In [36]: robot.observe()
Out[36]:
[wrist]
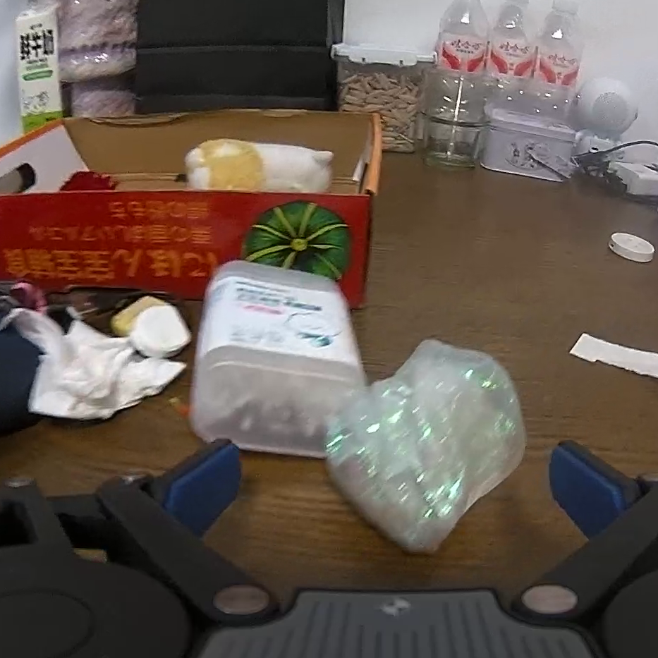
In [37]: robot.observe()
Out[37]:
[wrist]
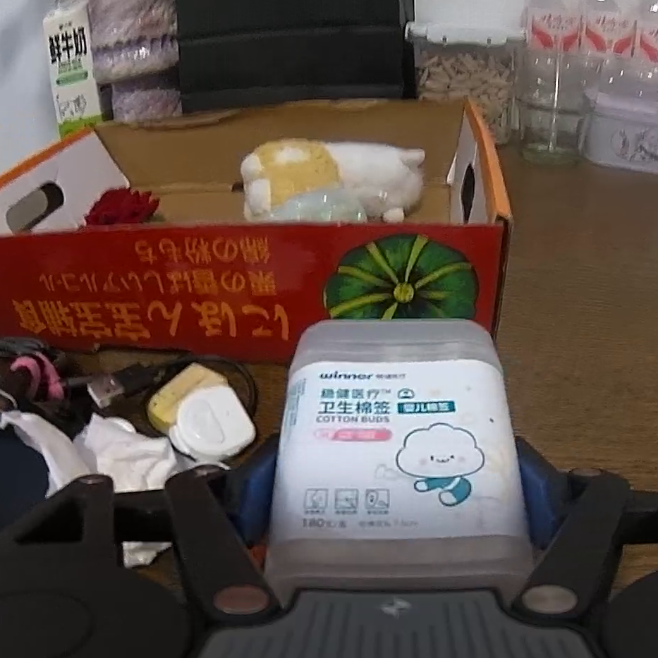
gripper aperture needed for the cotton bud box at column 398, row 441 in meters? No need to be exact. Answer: Probably around 0.05 m.
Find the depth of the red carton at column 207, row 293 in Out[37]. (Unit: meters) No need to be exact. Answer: It's 0.21 m away.
